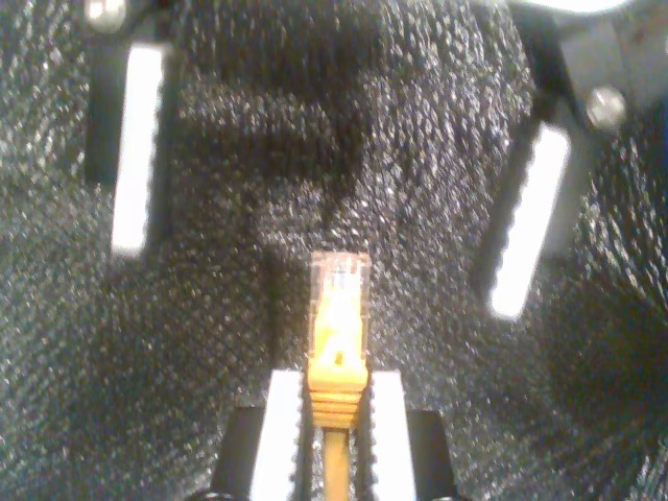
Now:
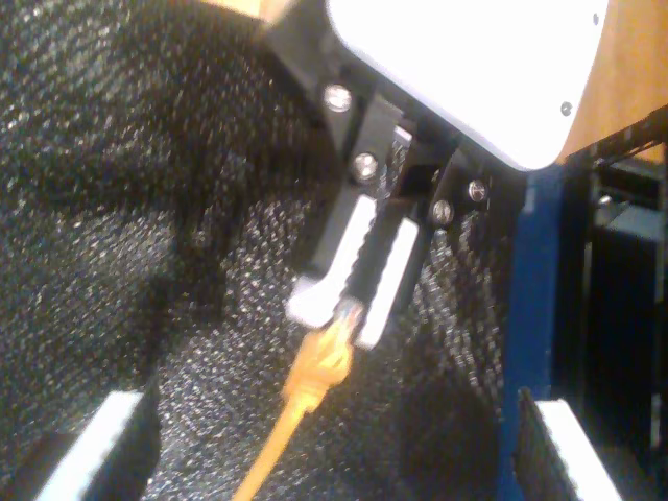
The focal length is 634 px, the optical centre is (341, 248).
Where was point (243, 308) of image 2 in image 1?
[337, 234]
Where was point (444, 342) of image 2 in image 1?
[588, 239]
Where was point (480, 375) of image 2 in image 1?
[640, 271]
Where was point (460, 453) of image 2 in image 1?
[626, 367]
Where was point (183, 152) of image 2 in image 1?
[237, 64]
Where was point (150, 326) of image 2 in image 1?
[237, 269]
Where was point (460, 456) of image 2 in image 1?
[627, 371]
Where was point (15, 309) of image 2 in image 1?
[90, 271]
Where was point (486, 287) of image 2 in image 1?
[634, 163]
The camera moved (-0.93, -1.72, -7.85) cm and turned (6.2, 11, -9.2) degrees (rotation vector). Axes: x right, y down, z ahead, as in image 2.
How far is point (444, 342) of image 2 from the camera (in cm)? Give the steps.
Match in image 1: (588, 239)
Lens distortion: small
With the camera's turn undone = (588, 239) rotated by (-6.2, -11, 9.2) degrees = (451, 335)
Disparity in x = 451 - 444 = 7 px, too small to triangulate
Estimated depth ~ 53.9 cm
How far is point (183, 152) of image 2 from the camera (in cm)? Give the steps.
Match in image 1: (237, 64)
Lens distortion: small
With the camera's turn undone = (237, 64) rotated by (-6.2, -11, 9.2) degrees = (138, 105)
Disparity in y = 105 - 152 = -47 px
Pixels from centre = 105 - 248 = -143 px
Depth = (focal length * move down - pixels from centre * move ahead) / disparity = (634 * (-1.72) - (-143) * (-7.85)) / (-47) = (-1090.48 - 1122.55) / (-47) = -2213.03 / (-47) = 47.1 cm
